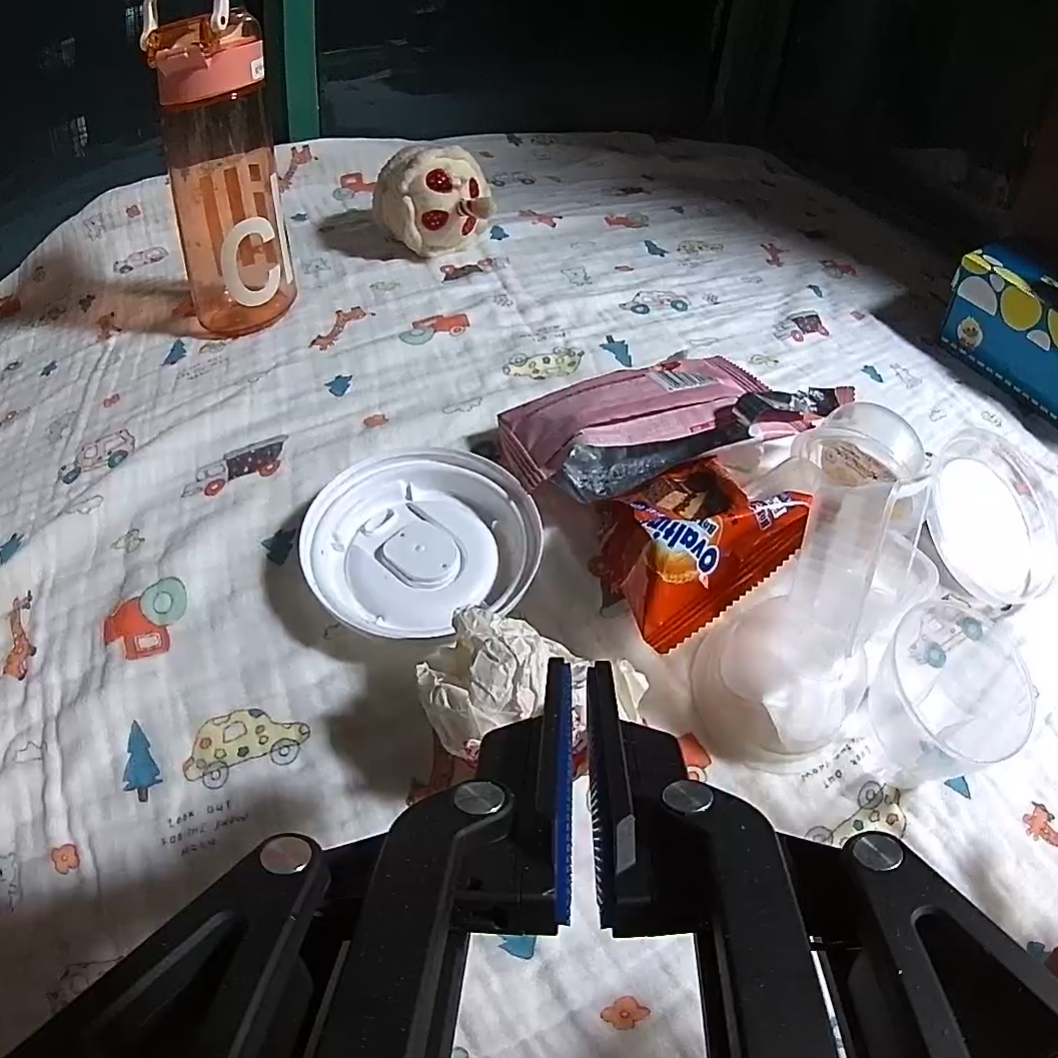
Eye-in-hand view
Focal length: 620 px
**Question:** If objects are stored in an array ordered by image column, with index 0 at the left, which gets index 0: the white lid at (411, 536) or the orange snack wrapper?
**Answer:** the white lid

**Question:** If this photo were flipped vertically, which side of the orange snack wrapper would the white lid appear on, right or left?
**Answer:** left

**Question:** Moving sideways at a steady speed, the blue tissue box at (1012, 323) would exit the picture slowest by heading which way, left or right?
**Answer:** left

